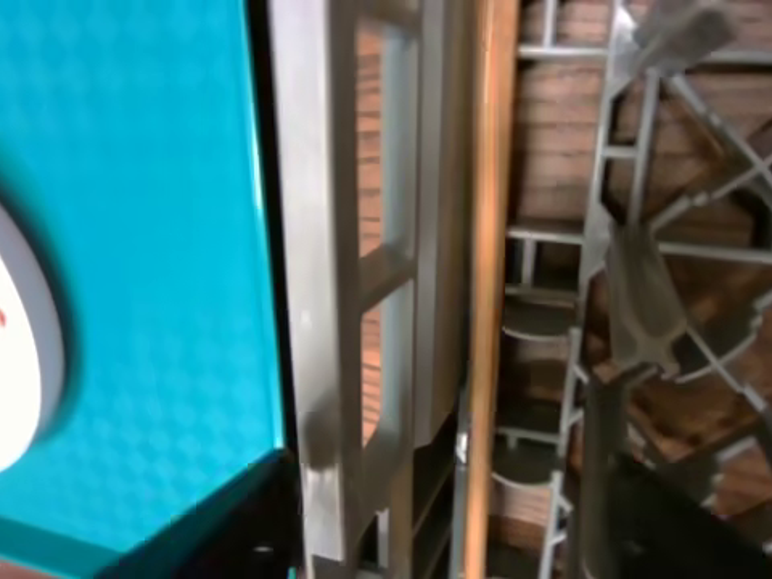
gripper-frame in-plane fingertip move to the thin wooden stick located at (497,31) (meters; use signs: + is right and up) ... [0.013, 0.076]
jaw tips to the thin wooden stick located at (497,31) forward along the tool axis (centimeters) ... 8.2
